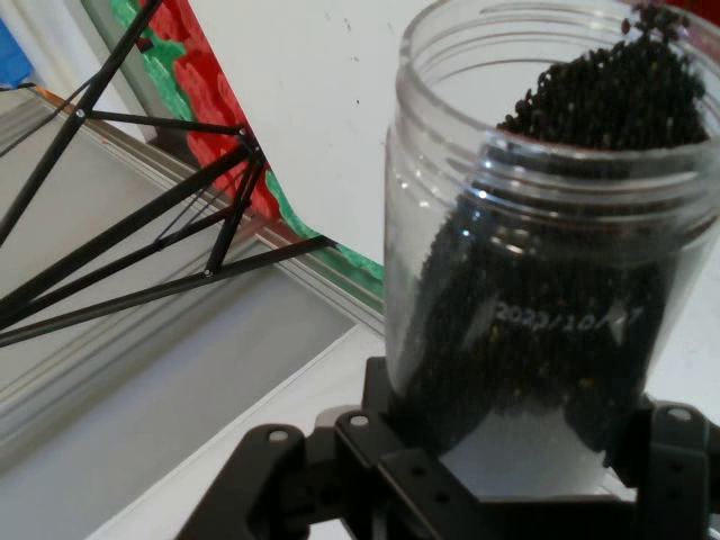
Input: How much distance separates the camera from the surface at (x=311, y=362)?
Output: Maybe 91.7 cm.
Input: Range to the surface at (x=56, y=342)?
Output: Approximately 105.7 cm.
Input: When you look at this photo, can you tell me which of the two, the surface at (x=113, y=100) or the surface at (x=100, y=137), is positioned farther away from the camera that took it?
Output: The surface at (x=100, y=137) lies farther out.
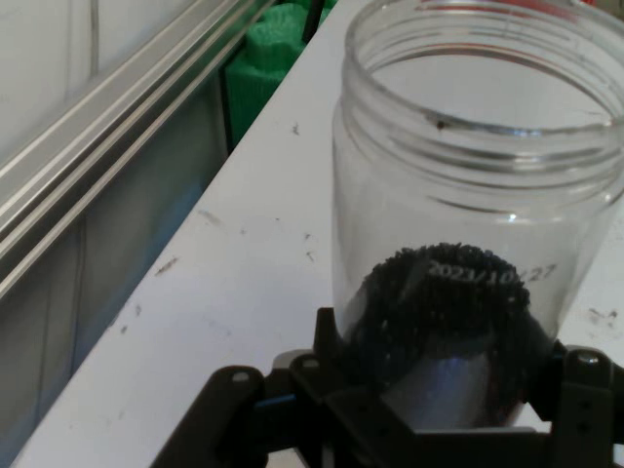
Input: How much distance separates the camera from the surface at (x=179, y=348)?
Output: Maybe 35.5 cm.
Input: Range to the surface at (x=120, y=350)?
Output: Approximately 35.5 cm.
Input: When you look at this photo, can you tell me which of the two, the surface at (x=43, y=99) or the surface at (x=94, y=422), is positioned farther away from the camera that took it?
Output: The surface at (x=43, y=99) lies farther out.
